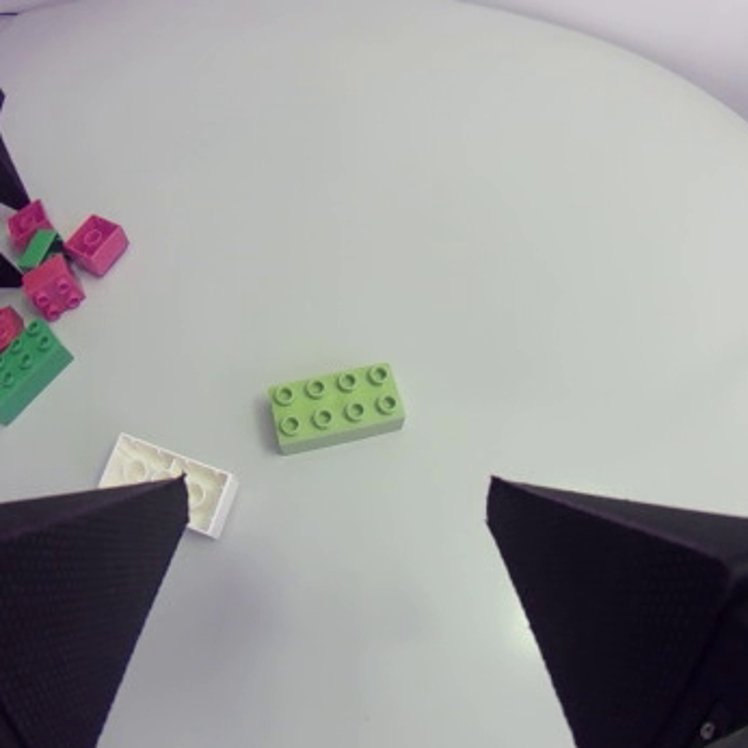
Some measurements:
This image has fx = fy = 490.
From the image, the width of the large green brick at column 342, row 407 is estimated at 3 centimeters.
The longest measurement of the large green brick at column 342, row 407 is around 6 centimeters.
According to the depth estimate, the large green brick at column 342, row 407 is 24 centimeters from the camera.
